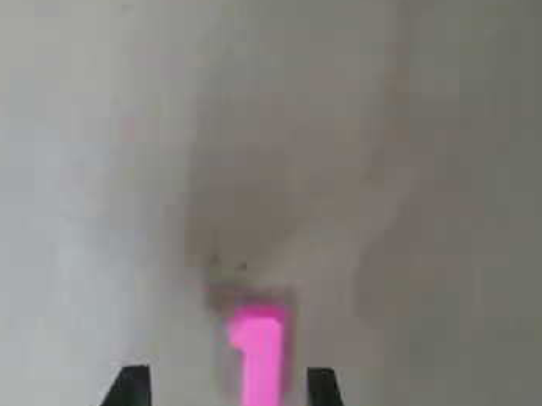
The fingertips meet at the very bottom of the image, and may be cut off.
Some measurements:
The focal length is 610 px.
Q1. Give me the in-plane correction for aiming the gripper at the pink block. Measure in meters. Digits only. Count right and up as positive.
A1. (+0.006, +0.011)

Q2. How far into the scene is the pink block, counting from the camera, in meters? Digits only.
A2. 0.175

